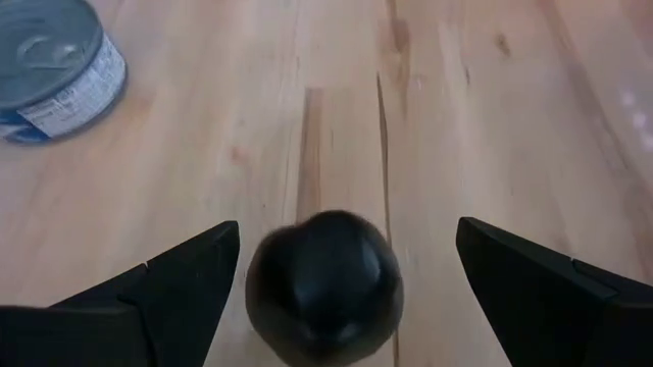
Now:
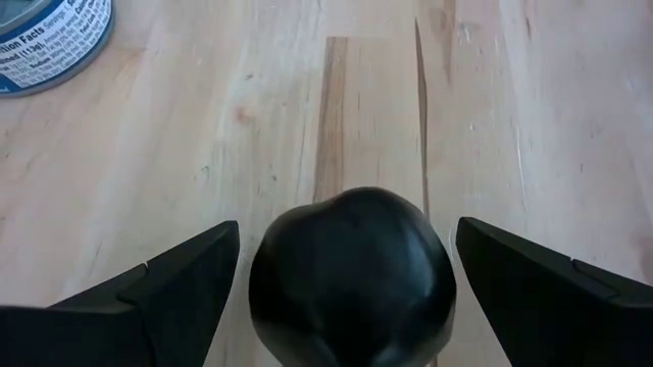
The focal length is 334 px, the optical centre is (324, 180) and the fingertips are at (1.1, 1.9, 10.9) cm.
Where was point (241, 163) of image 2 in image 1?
[236, 193]
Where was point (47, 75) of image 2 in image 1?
[72, 127]
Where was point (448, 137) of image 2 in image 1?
[404, 166]
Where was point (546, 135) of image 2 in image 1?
[482, 162]
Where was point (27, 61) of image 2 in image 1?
[58, 117]
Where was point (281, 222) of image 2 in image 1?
[268, 239]
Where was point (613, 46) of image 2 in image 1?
[535, 91]
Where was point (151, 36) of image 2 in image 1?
[157, 91]
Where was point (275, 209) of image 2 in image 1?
[265, 229]
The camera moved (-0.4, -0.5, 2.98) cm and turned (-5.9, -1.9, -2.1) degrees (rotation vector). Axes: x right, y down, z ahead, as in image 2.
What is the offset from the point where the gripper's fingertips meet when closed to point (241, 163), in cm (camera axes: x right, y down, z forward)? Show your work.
In image 1: (236, 193)
Lens distortion: small
Without the rotation = (236, 193) rotated by (5.9, 1.9, 2.1) degrees = (248, 156)
Shift in x = 248 − 241 = 7 px, too small to triangulate
Depth by eye ≈ 13.7 cm
Right of the camera = (x − centre x) × depth ÷ focal length = (241 − 324) × 13.7 ÷ 334 = -3.4 cm
Down from the camera = (y − centre y) × depth ÷ focal length = (163 − 180) × 13.7 ÷ 334 = -0.7 cm
Offset = (right, down, depth) − fingertips = (-3.4, -0.7, 13.7) − (1.1, 1.9, 10.9) = (-4.5, -2.6, 2.8) cm
Between the fingers? no
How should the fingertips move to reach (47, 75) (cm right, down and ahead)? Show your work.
In image 1: (72, 127)
Lens distortion: small
Without the rotation = (72, 127) rotated by (5.9, 1.9, 2.1) degrees = (86, 84)
Shift in x = 86 − 47 = 39 px
Pixels from centre = 86 − 324 = -238 px
Depth = (focal length × move right − pixels from centre × move ahead) ÷ shift = (334 × (-0.4) − (-238) × 2.98) ÷ 39 = (-133.6 − (-709.24)) ÷ 39 = 575.64 ÷ 39 = 14.8 cm
Right of the camera ≈ -12.5 cm
Down from the camera ≈ -4.7 cm
Offset = (right, down, depth) − fingertips = (-12.5, -4.7, 14.8) − (1.1, 1.9, 10.9) = (-13.6, -6.6, 3.9) cm
Between the fingers? no
